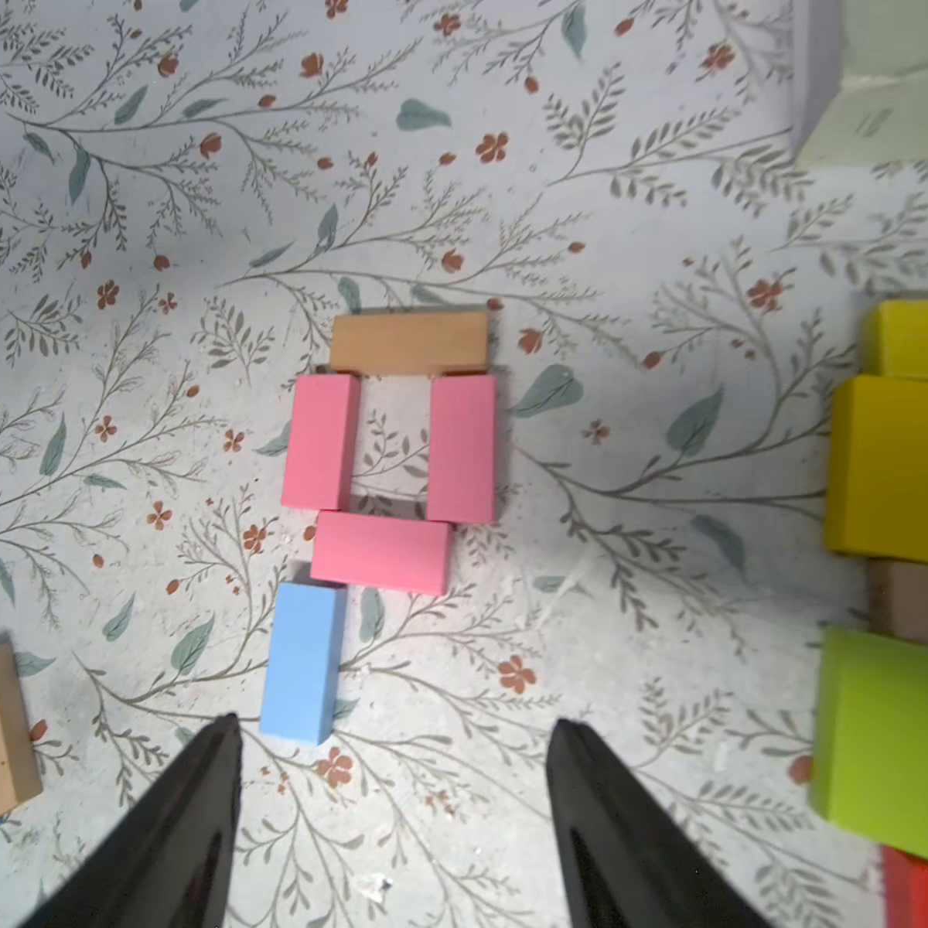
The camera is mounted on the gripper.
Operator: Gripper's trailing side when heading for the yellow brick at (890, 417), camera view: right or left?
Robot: Left
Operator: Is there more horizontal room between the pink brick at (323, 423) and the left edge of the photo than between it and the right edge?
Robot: No
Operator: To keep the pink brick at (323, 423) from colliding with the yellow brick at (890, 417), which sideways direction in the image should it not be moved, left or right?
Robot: Right
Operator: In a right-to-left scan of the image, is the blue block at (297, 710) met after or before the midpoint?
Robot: After
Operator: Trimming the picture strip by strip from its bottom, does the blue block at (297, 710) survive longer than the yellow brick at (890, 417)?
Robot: No
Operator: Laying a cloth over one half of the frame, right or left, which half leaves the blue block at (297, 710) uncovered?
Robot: Right
